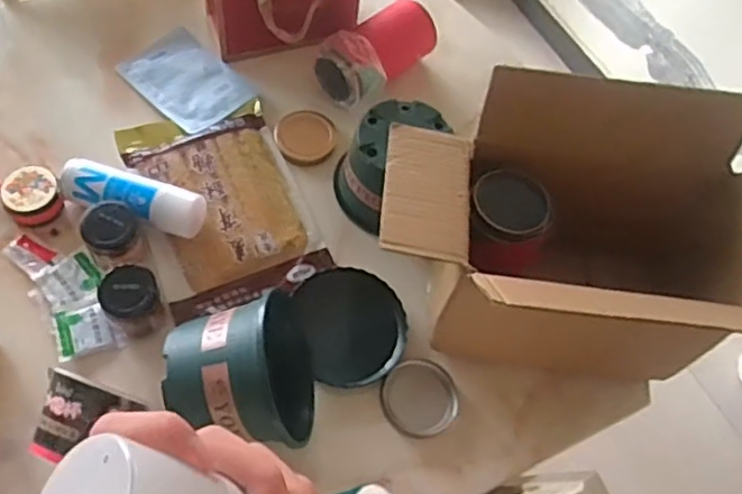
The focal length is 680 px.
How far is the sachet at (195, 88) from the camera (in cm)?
92.2
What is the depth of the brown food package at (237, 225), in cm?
81.6
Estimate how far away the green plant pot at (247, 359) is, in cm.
65.7
